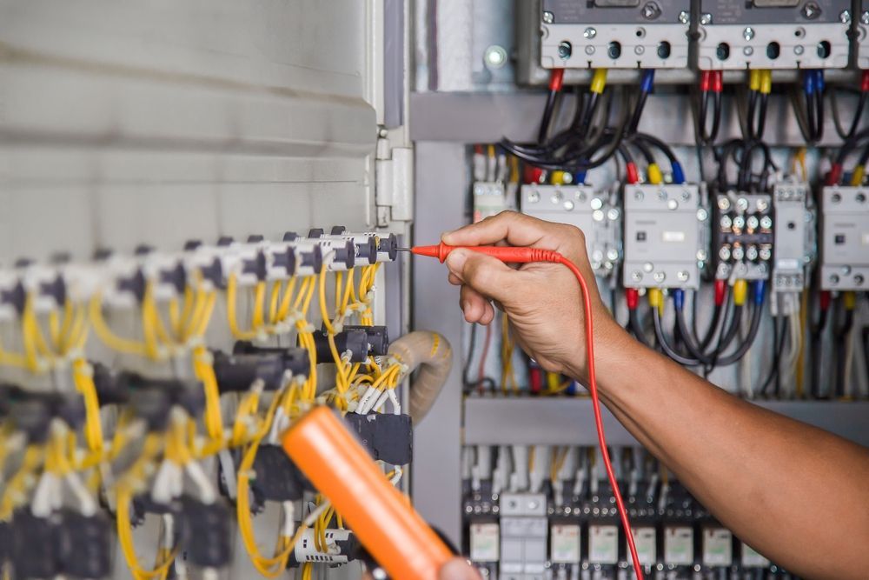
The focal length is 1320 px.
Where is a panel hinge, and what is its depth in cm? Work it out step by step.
Location: (394, 183)
Edge pixels: (388, 139), (394, 221)
Span in pixels = sqrt((394 - 388)^2 + (221 - 139)^2) = 82 px
Real span: about 6.5 cm
Depth = focal length * real span / span in pixels = 1320 * 6.5 / 82 = 104.6 cm
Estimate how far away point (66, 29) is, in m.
0.61
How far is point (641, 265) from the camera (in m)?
1.13
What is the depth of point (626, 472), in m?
1.21
